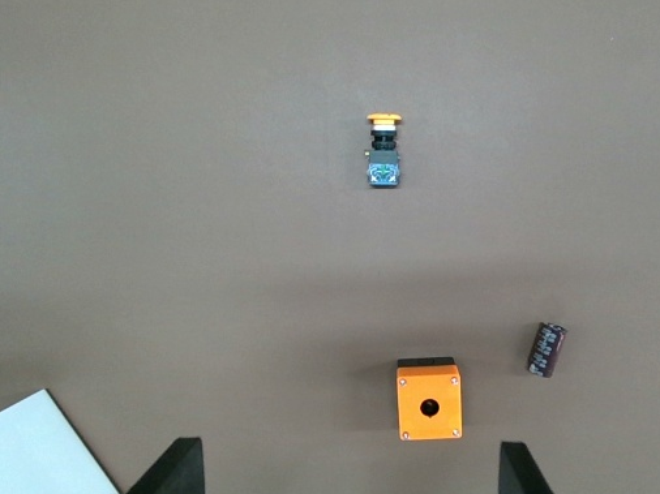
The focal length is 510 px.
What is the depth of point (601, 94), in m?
0.582
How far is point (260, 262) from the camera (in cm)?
62.0
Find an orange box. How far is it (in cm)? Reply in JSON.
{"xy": [429, 398], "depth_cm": 58.1}
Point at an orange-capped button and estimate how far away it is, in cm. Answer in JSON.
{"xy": [385, 153], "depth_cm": 56.9}
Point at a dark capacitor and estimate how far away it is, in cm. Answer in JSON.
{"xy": [545, 348], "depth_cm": 60.8}
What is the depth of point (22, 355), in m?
0.645
